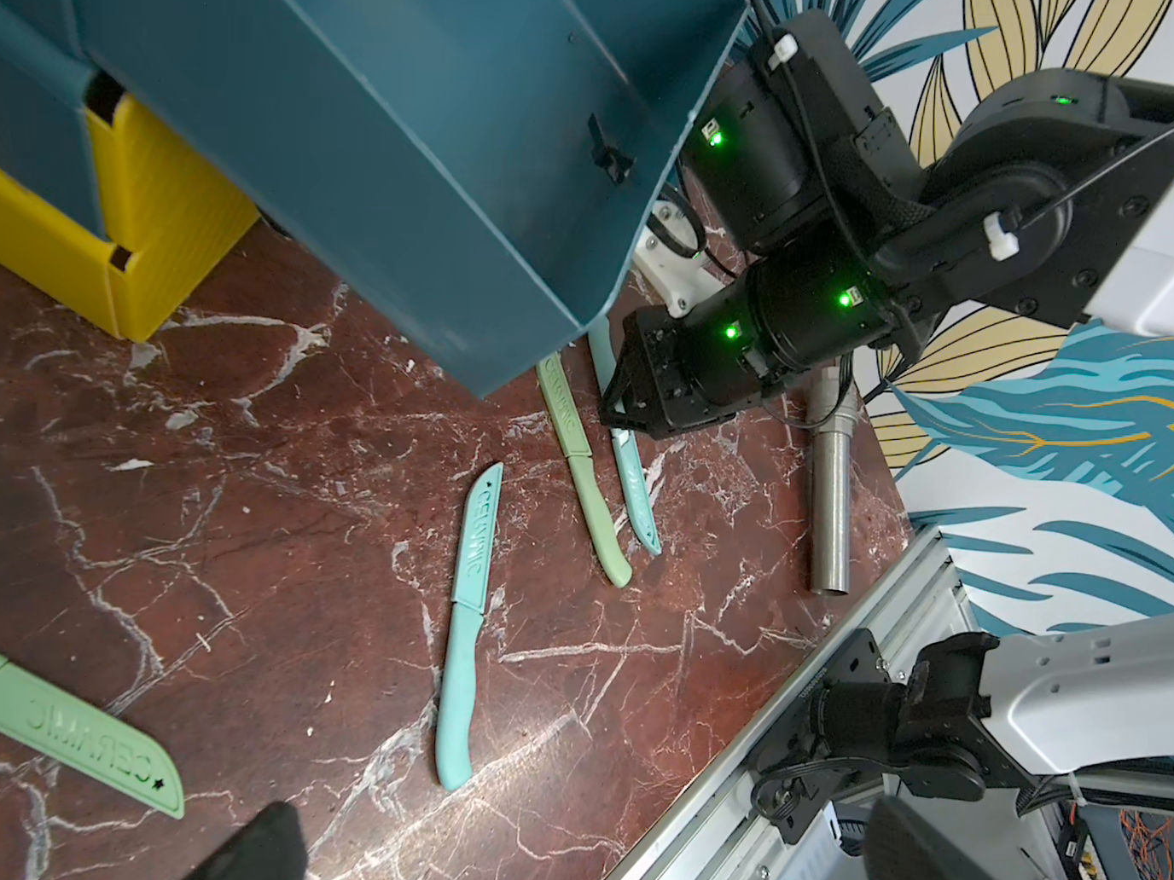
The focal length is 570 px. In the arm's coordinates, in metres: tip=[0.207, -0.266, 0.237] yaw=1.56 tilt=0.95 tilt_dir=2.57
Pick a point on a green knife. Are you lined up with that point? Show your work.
Green knife: at (50, 725)
Going straight down, the gripper lands at: (296, 730)
Gap right in the picture ≈ -0.088 m
Gap up in the picture ≈ 0.006 m
Picture right, in the arm's axes = (cos(yaw), sin(yaw)) = (cos(1.56), sin(1.56)) = (0.011, 1.000)
Picture up, in the arm's axes = (-sin(yaw), cos(yaw)) = (-1.000, 0.011)
Move = gap right · picture right + gap up · picture up = -0.088 · (0.011, 1.000) + 0.006 · (-1.000, 0.011) = (-0.007, -0.088) m
New position = tip + move = (0.207, -0.266) + (-0.007, -0.088) = (0.200, -0.354) m
Length of the move = √((-0.007)² + (-0.088)²) = 0.088 m
Lined up (within 0.02 m)? 0.088 ≥ 0.02, so no
